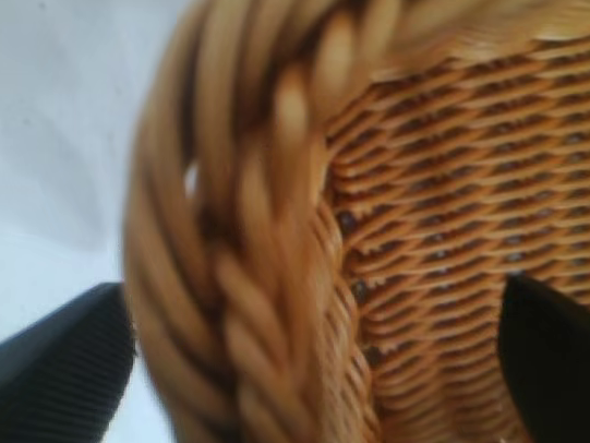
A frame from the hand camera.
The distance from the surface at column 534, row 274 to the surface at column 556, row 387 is 72mm.
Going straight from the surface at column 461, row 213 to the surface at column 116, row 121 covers 91mm.
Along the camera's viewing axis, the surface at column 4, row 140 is 138mm out.
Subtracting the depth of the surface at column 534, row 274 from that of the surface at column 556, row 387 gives -66mm.
